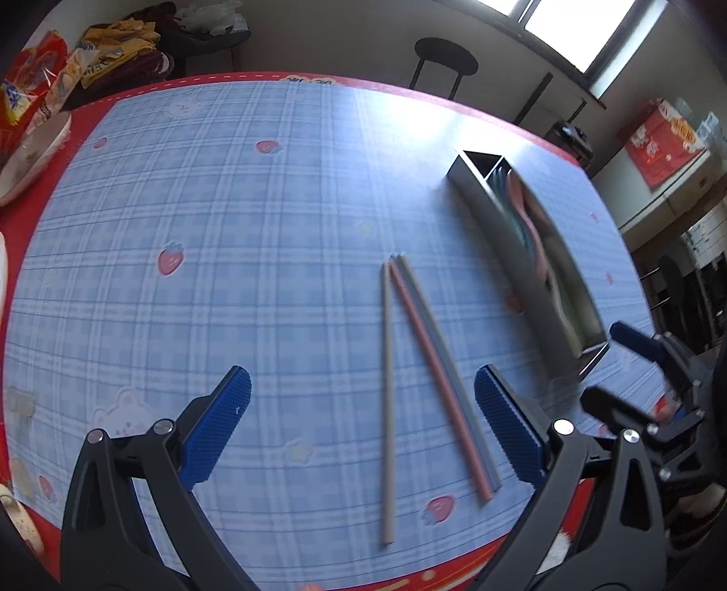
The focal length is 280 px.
Question: How far apart are the spot at <241, 336> and the spot at <191, 433> in real space, point to point?
(a) 7.5 inches
(b) 3.2 inches
(c) 4.9 inches
Answer: (c) 4.9 inches

Question: What's the distance from my viewpoint to the spot at <470, 392>?
(a) 8.2 inches
(b) 16.9 inches
(c) 4.0 inches
Answer: (a) 8.2 inches

Question: Compute the norm of the vector from the spot at <488, 93> to the spot at <291, 86>.
(a) 97.2 inches
(b) 47.0 inches
(c) 201.0 inches
(d) 415.5 inches
Answer: (b) 47.0 inches

Question: Quick one: depth of the spot at <241, 336>?
(a) 12.7 inches
(b) 7.2 inches
(c) 4.1 inches
Answer: (b) 7.2 inches

Question: what depth is the spot at <165, 150> at
(a) 9.0 inches
(b) 4.8 inches
(c) 2.6 inches
Answer: (a) 9.0 inches

Question: Tell me the distance from the viewpoint to the spot at <191, 433>.
(a) 3.9 inches
(b) 2.5 inches
Answer: (b) 2.5 inches

Question: is the spot at <126, 306> nearer to camera compared to the spot at <291, 86>
(a) Yes
(b) No
Answer: (a) Yes

